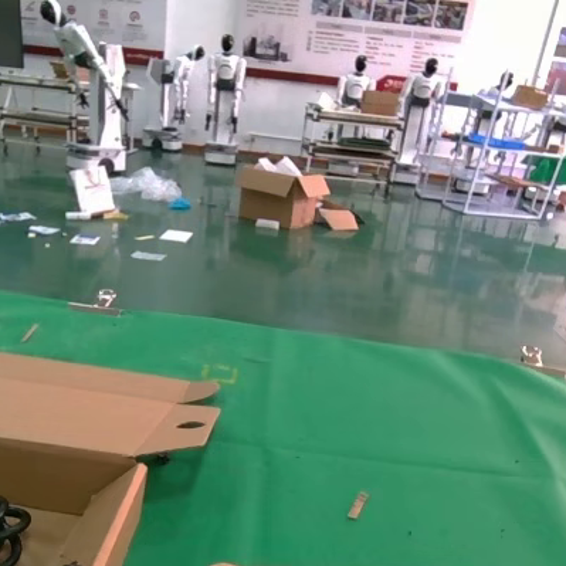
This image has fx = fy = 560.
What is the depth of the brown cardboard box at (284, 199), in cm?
420.7
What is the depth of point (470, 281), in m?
3.557
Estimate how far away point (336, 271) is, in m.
3.426
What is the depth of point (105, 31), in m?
5.862
